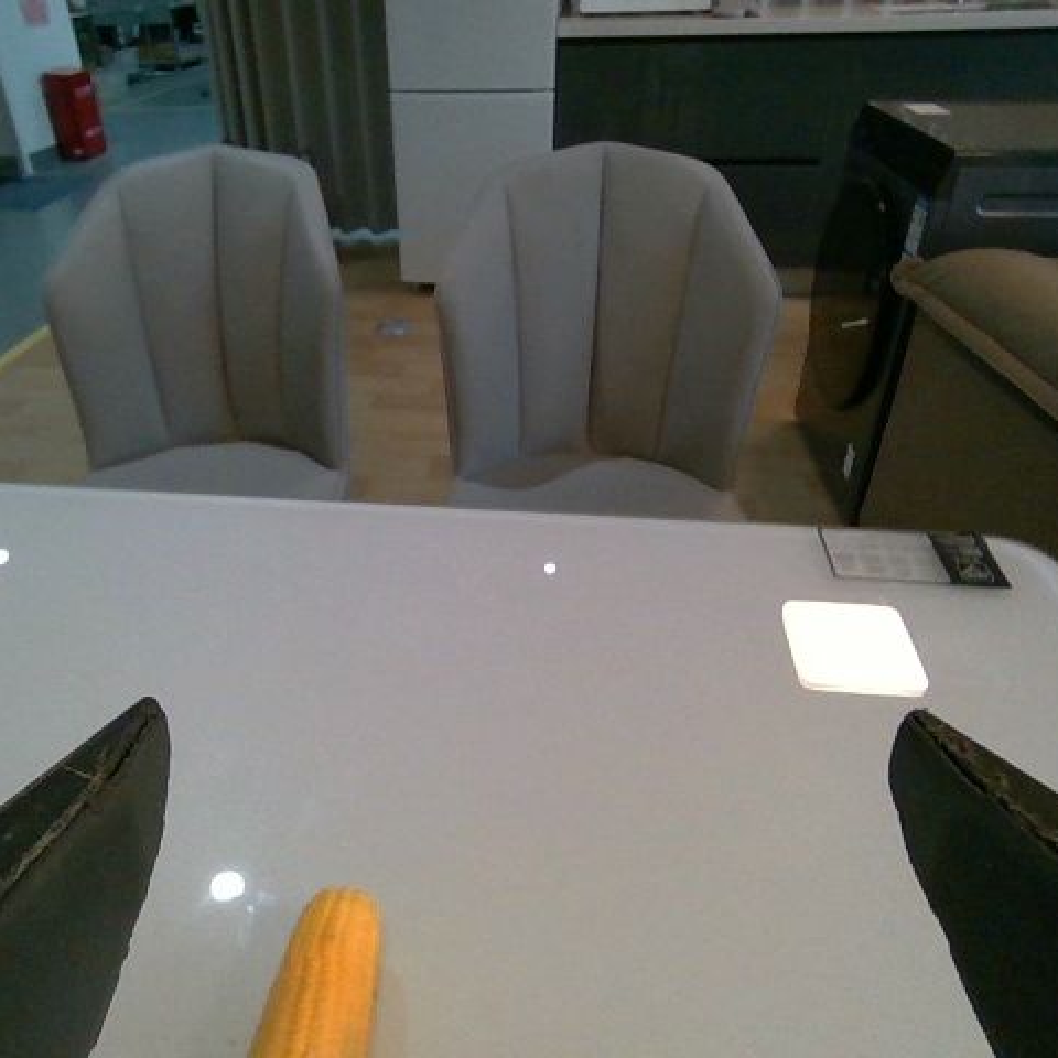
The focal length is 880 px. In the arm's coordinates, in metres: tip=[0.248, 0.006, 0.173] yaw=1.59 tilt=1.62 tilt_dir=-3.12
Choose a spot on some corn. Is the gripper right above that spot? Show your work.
Corn: pixel (320, 975)
Going straight down, the gripper lands: below the image
Gap right in the image ≈ -0.075 m
Gap up in the image ≈ 0.169 m
Image right, in the arm's axes = (cos(yaw), sin(yaw)) = (cos(1.59), sin(1.59)) = (-0.019, 1.000)
Image up, in the arm's axes = (-sin(yaw), cos(yaw)) = (-1.000, -0.019)
Move = gap right * image right + gap up * image up = -0.075 * (-0.019, 1.000) + 0.169 * (-1.000, -0.019) = (-0.168, -0.078) m
New position = tip + move = (0.248, 0.006) + (-0.168, -0.078) = (0.080, -0.072) m
Length of the move = sqrt((-0.168)^2 + (-0.078)^2) = 0.185 m
Lined up (within 0.02 m)? 0.185 >= 0.02, so no
